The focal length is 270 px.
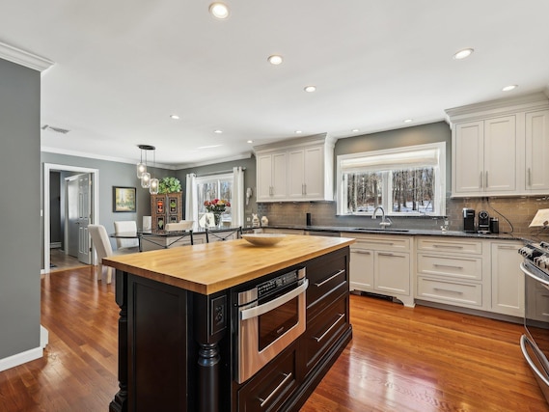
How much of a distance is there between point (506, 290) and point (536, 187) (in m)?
1.16

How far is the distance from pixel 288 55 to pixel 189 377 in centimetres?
227

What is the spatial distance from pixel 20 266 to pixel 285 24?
273 centimetres

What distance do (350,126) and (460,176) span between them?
158 cm

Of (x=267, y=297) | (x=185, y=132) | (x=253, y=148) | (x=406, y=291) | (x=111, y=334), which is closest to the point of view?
(x=267, y=297)

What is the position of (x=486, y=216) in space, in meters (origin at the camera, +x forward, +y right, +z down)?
(3.27, 2.53, 0.13)

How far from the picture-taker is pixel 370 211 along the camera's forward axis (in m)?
4.44

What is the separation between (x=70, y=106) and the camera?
323 cm

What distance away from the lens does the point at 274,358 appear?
1.45 m

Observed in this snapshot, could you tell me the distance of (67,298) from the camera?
3644 mm

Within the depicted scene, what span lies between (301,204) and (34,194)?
152 inches

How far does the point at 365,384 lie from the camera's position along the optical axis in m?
1.90

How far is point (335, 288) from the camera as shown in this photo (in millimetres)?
2255

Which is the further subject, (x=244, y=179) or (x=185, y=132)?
(x=244, y=179)

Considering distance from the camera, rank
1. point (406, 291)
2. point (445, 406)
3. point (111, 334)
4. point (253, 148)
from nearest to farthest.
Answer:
point (445, 406), point (111, 334), point (406, 291), point (253, 148)

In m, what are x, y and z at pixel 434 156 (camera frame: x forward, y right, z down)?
(3.89, 2.28, -0.70)

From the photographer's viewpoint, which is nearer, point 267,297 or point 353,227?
point 267,297

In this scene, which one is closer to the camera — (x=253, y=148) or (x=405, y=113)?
(x=405, y=113)

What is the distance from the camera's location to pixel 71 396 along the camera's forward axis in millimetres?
1753

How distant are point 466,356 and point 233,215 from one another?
4805mm

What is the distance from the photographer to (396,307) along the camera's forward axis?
3.39 m

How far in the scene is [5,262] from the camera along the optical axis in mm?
2063

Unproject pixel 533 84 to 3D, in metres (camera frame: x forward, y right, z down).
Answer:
(2.70, 2.55, -1.20)
